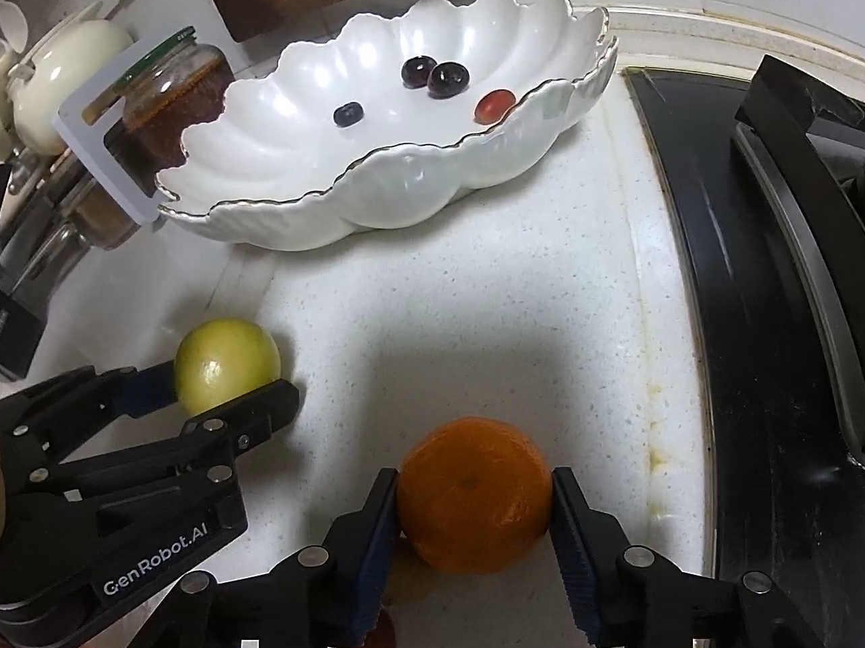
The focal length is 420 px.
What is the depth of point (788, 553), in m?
0.095
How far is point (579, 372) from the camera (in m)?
0.146
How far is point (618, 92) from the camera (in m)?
0.231
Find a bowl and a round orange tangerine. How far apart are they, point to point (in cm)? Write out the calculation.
Bowl: pixel (402, 201), depth: about 14.6 cm
Round orange tangerine: pixel (474, 494), depth: about 9.9 cm
Gap in the image plane: about 9.8 cm
Depth gap = 14.6 - 9.9 = 4.7 cm
Total distance = sqrt(gap in the image plane^2 + depth gap^2) = sqrt(9.8^2 + 4.7^2) = 10.9 cm
